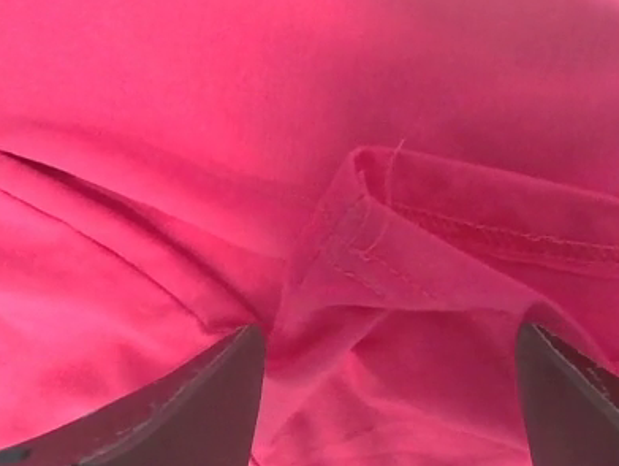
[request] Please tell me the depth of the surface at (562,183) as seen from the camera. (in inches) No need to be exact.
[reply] 6 in
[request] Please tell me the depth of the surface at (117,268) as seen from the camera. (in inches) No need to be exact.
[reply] 7 in
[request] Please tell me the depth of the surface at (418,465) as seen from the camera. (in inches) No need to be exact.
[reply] 7 in
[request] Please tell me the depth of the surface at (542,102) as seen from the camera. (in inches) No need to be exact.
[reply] 5 in
